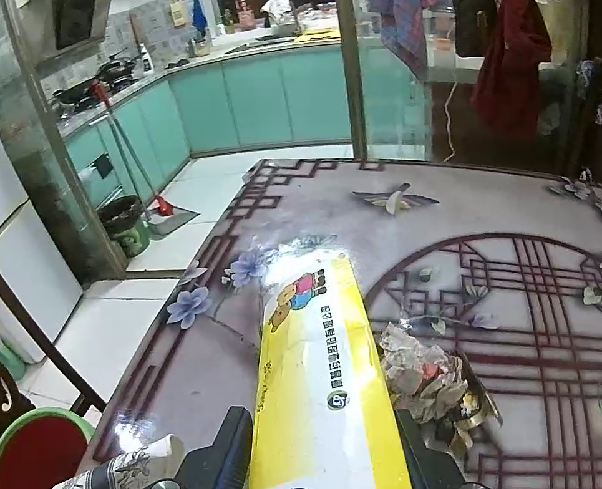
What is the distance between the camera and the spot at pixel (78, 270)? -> approximately 1.86 m
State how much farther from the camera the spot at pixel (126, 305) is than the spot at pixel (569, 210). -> approximately 1.15 m
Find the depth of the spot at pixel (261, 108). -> approximately 2.63 m
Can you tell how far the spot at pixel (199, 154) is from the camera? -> approximately 2.94 m
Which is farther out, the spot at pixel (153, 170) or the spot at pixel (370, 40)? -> the spot at pixel (153, 170)
